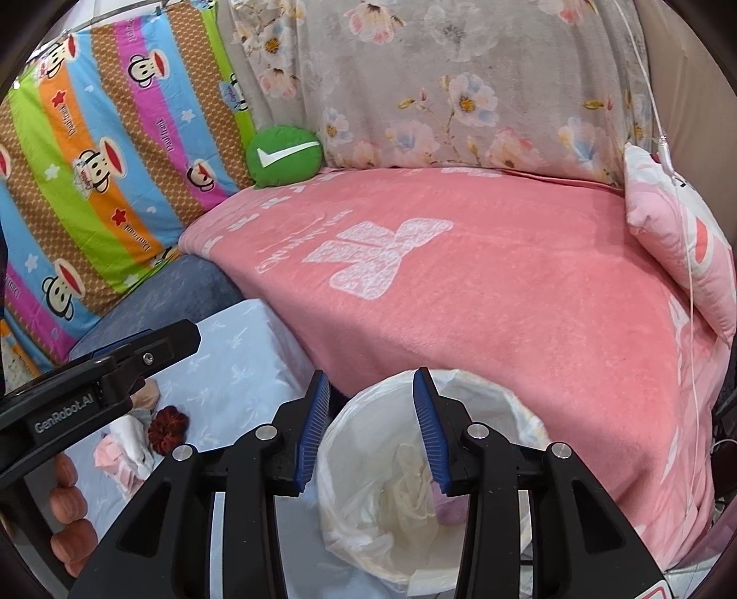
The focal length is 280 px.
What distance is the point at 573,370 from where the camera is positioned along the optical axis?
0.852 ft

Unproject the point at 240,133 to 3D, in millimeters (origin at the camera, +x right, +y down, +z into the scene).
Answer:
(-588, -796, 1010)

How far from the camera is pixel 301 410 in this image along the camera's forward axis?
9.4 cm

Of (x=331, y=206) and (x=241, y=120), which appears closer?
(x=331, y=206)

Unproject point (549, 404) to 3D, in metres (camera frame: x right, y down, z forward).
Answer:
(0.193, 0.102, 0.252)

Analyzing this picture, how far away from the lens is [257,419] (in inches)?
13.64

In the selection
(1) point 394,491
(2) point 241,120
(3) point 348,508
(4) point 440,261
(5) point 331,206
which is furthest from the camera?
(2) point 241,120

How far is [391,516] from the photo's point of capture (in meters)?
0.343

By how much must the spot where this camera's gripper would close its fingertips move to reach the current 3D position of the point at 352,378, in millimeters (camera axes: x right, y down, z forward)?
(-33, 85, 373)

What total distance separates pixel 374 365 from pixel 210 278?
2.085 feet

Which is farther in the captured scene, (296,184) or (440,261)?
(296,184)

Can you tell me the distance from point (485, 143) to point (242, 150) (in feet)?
3.341

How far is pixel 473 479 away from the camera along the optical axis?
6.6cm

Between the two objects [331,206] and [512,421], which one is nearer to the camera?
[512,421]

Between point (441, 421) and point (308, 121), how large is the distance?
1333mm

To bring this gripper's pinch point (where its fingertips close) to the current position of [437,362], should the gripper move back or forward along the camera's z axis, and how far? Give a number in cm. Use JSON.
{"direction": "forward", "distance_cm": 20.9}

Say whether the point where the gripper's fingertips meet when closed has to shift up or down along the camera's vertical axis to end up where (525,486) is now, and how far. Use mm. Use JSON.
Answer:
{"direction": "down", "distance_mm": 18}

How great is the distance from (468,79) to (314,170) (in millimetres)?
777

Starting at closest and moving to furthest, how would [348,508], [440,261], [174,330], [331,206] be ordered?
1. [174,330]
2. [348,508]
3. [440,261]
4. [331,206]

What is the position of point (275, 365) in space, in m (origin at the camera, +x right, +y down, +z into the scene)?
(-0.148, 0.086, 0.421)

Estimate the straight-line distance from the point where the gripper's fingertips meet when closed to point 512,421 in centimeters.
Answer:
23.6

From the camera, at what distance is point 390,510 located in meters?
0.349

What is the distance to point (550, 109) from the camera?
49.2 cm

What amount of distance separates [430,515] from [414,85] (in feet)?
3.445

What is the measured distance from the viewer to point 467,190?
2.165ft

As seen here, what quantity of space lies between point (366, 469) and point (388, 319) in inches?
9.07

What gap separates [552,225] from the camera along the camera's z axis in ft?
1.535
